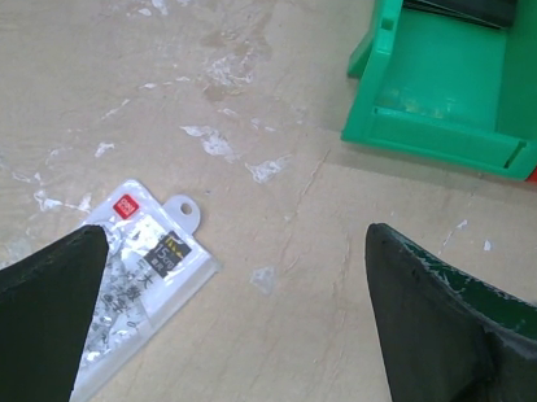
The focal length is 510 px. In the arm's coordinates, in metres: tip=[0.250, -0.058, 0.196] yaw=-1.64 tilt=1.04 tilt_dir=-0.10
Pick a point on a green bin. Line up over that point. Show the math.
Green bin: pixel (455, 91)
Going straight down, the gripper lands at: (230, 246)
Error right in the picture ≈ 0.156 m
Error up in the picture ≈ 0.107 m
Picture right, in the arm's axes = (cos(yaw), sin(yaw)) = (cos(-1.64), sin(-1.64)) = (-0.069, -0.998)
Picture up, in the arm's axes = (-sin(yaw), cos(yaw)) = (0.998, -0.069)
Move = error right * picture right + error up * picture up = 0.156 * (-0.069, -0.998) + 0.107 * (0.998, -0.069) = (0.096, -0.163) m
Goal = tip + move = (0.250, -0.058) + (0.096, -0.163) = (0.346, -0.221) m
Length of the move = sqrt(0.096^2 + (-0.163)^2) = 0.189 m
Lined up before the move (within 0.02 m)? 0.189 >= 0.02, so no
